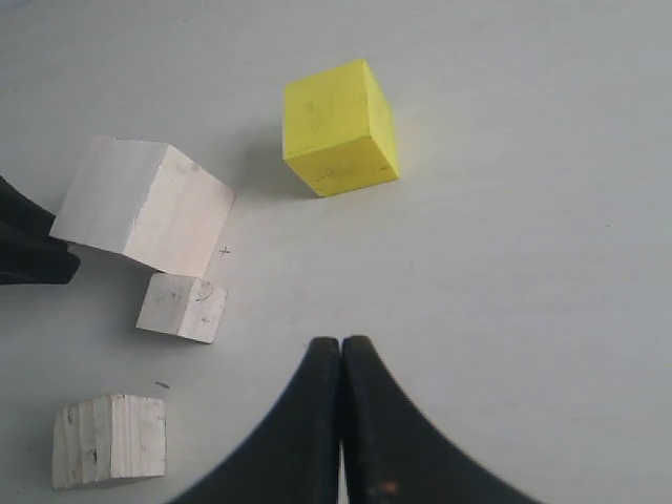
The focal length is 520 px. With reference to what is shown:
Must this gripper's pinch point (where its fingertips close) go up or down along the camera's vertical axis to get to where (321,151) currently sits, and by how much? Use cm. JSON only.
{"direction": "up", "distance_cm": 8.4}

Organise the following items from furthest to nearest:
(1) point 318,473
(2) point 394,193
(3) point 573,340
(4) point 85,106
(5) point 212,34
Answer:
1. (4) point 85,106
2. (5) point 212,34
3. (2) point 394,193
4. (3) point 573,340
5. (1) point 318,473

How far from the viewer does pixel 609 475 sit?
0.254m

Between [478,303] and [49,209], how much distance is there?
1.376 feet

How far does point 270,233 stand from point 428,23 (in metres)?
0.202

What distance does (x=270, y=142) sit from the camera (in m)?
0.424

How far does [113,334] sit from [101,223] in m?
0.115

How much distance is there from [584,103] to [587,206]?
0.230 feet

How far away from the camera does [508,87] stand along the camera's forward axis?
35.3 centimetres

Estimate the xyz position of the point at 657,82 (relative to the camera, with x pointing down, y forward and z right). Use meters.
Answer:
(-0.090, 0.313, 0.194)

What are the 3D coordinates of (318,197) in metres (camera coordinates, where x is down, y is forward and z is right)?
(-0.025, 0.384, -0.011)

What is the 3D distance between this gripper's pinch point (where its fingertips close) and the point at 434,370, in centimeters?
20.0

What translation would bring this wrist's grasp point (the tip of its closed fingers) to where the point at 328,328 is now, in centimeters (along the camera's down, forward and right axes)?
(3.0, 22.3, -0.6)

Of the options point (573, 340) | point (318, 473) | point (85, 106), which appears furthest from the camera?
point (85, 106)

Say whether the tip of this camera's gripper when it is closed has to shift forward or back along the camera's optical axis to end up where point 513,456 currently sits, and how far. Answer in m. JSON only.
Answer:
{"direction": "forward", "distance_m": 0.153}

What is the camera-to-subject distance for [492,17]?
1.241ft

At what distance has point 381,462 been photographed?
0.226ft

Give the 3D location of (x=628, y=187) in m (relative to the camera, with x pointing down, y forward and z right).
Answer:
(-0.026, 0.299, 0.168)

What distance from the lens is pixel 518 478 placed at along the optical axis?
269 mm

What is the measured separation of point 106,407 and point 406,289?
20.4cm

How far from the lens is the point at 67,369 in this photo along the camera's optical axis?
425mm

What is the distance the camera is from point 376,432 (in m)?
0.077

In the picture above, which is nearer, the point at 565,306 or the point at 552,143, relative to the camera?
the point at 565,306

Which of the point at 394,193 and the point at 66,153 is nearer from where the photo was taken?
the point at 394,193

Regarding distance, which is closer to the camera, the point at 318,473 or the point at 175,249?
the point at 318,473

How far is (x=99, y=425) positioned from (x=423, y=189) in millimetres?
257

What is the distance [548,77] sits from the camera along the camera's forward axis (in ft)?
1.127
